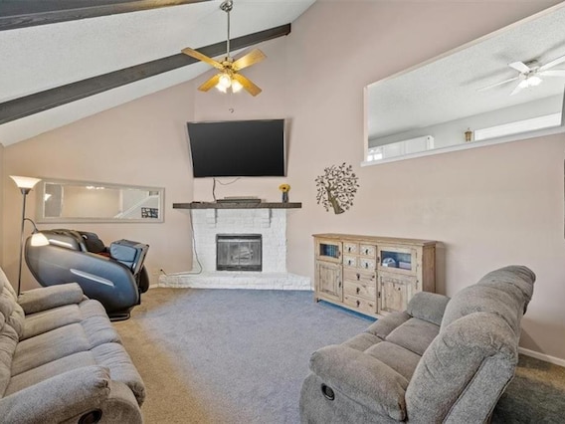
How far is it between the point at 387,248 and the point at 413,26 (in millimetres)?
2614

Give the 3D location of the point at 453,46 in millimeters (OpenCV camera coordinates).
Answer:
(1811, -1761, 3167)

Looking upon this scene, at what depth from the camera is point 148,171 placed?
493 cm

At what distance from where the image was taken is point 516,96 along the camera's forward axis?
3.34m

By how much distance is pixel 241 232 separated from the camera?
5337 mm

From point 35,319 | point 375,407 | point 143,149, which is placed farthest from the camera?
point 143,149

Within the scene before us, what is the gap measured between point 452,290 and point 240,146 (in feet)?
12.4

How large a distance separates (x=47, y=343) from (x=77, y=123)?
3.50 meters

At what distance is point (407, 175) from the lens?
3.60 meters

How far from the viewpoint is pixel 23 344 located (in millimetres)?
1907

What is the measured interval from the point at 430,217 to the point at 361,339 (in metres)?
1.98

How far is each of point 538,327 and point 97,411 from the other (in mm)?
3344

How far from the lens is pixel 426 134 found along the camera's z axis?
4.04 m

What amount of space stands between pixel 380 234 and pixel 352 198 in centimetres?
66

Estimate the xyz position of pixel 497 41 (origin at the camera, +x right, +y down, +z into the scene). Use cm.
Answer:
(211, -167, 293)

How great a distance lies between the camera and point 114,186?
4.61 metres

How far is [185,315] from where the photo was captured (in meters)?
3.62

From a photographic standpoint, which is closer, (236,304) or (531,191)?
(531,191)

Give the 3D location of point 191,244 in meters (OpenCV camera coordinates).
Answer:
(-1.67, 0.59, 5.35)

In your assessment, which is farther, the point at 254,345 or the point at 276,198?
the point at 276,198

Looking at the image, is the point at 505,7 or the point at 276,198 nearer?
the point at 505,7

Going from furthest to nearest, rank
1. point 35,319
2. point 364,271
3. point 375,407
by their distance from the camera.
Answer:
1. point 364,271
2. point 35,319
3. point 375,407

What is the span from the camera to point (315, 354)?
1.49 metres
